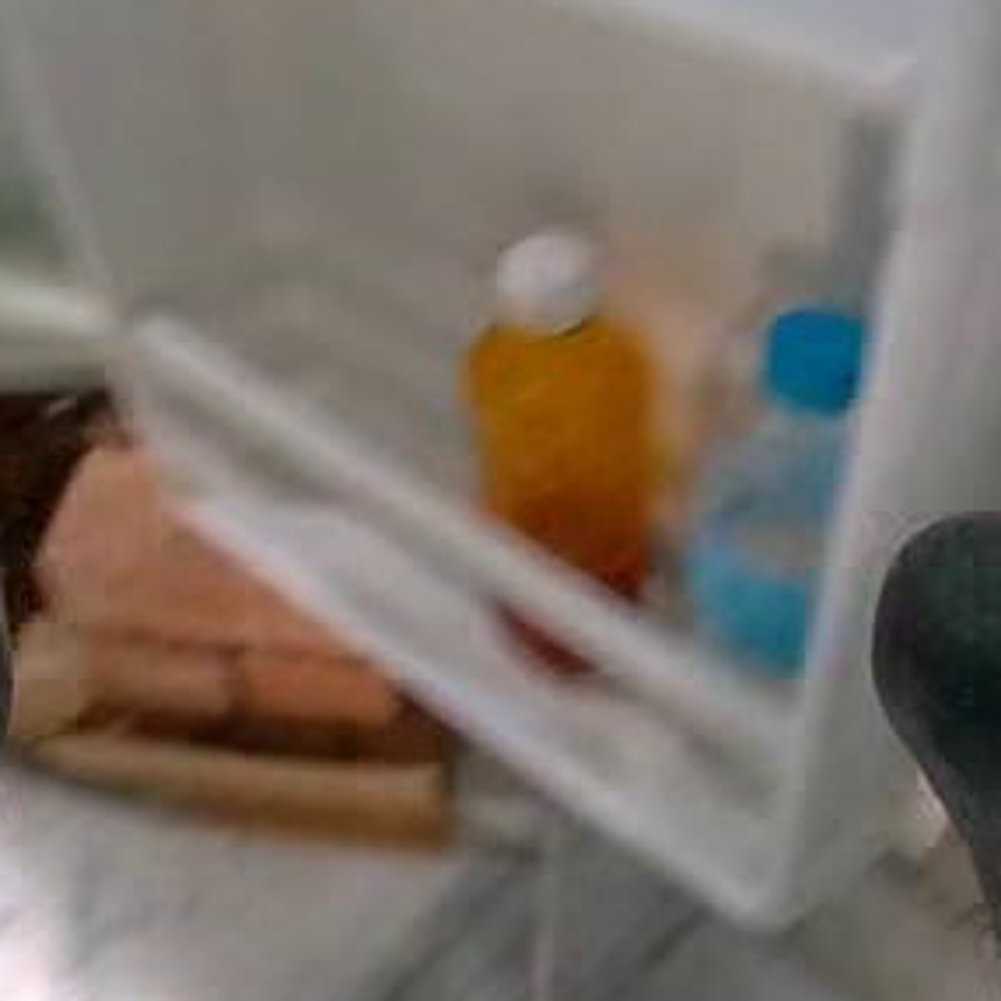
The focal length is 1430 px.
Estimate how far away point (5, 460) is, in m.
1.02
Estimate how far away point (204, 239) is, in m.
0.57
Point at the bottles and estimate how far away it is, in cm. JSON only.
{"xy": [568, 421], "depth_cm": 47.3}
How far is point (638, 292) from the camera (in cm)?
44.7
